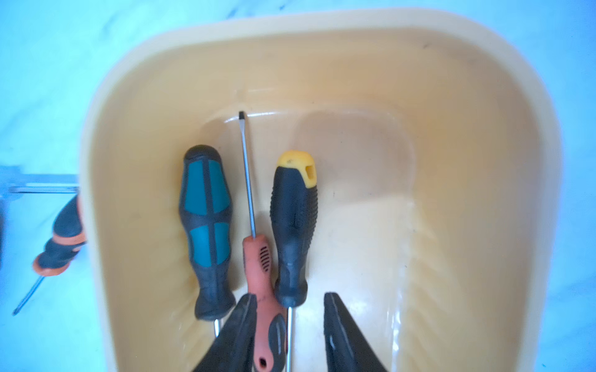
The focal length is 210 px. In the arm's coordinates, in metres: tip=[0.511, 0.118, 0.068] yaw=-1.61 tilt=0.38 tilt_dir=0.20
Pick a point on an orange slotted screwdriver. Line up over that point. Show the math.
Orange slotted screwdriver: at (261, 273)
Going straight down, the gripper lands at: (295, 277)
Offset right in the picture ≈ -0.021 m
Offset up in the picture ≈ -0.002 m
Picture right, in the arm's axes = (cos(yaw), sin(yaw)) = (cos(-1.61), sin(-1.61)) = (-0.039, -0.999)
Picture up, in the arm's axes = (-sin(yaw), cos(yaw)) = (0.999, -0.039)
Move = offset right × picture right + offset up × picture up = -0.021 × (-0.039, -0.999) + (-0.002) × (0.999, -0.039) = (-0.001, 0.021) m
Goal = tip + move = (0.511, 0.118) + (-0.001, 0.021) = (0.510, 0.139) m
Length of the move = √((-0.001)² + 0.021²) = 0.021 m
Lined up to begin with (within 0.02 m)? 0.021 ≥ 0.02, so no
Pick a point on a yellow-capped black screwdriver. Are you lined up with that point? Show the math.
Yellow-capped black screwdriver: at (292, 225)
Going straight down, the gripper lands at: (295, 277)
Offset right in the picture ≈ -0.001 m
Offset up in the picture ≈ 0.030 m
Picture right, in the arm's axes = (cos(yaw), sin(yaw)) = (cos(-1.61), sin(-1.61)) = (-0.039, -0.999)
Picture up, in the arm's axes = (-sin(yaw), cos(yaw)) = (0.999, -0.039)
Move = offset right × picture right + offset up × picture up = -0.001 × (-0.039, -0.999) + 0.030 × (0.999, -0.039) = (0.030, 0.000) m
Goal = tip + move = (0.511, 0.118) + (0.030, 0.000) = (0.541, 0.118) m
Length of the move = √(0.030² + 0.000²) = 0.030 m
Lined up (within 0.02 m)? 0.030 ≥ 0.02, so no
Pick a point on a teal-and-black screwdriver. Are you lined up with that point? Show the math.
Teal-and-black screwdriver: at (206, 225)
Going straight down, the gripper lands at: (295, 277)
Offset right in the picture ≈ -0.049 m
Offset up in the picture ≈ 0.028 m
Picture right, in the arm's axes = (cos(yaw), sin(yaw)) = (cos(-1.61), sin(-1.61)) = (-0.039, -0.999)
Picture up, in the arm's axes = (-sin(yaw), cos(yaw)) = (0.999, -0.039)
Move = offset right × picture right + offset up × picture up = -0.049 × (-0.039, -0.999) + 0.028 × (0.999, -0.039) = (0.030, 0.048) m
Goal = tip + move = (0.511, 0.118) + (0.030, 0.048) = (0.541, 0.166) m
Length of the move = √(0.030² + 0.048²) = 0.057 m
Lined up (within 0.02 m)? 0.057 ≥ 0.02, so no
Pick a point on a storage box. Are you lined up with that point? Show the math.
Storage box: at (96, 161)
Going straight down, the gripper lands at: (295, 277)
Offset right in the picture ≈ -0.078 m
Offset up in the picture ≈ 0.060 m
Picture right, in the arm's axes = (cos(yaw), sin(yaw)) = (cos(-1.61), sin(-1.61)) = (-0.039, -0.999)
Picture up, in the arm's axes = (-sin(yaw), cos(yaw)) = (0.999, -0.039)
Move = offset right × picture right + offset up × picture up = -0.078 × (-0.039, -0.999) + 0.060 × (0.999, -0.039) = (0.063, 0.076) m
Goal = tip + move = (0.511, 0.118) + (0.063, 0.076) = (0.574, 0.194) m
Length of the move = √(0.063² + 0.076²) = 0.099 m
Lined up (within 0.02 m)? 0.099 ≥ 0.02, so no
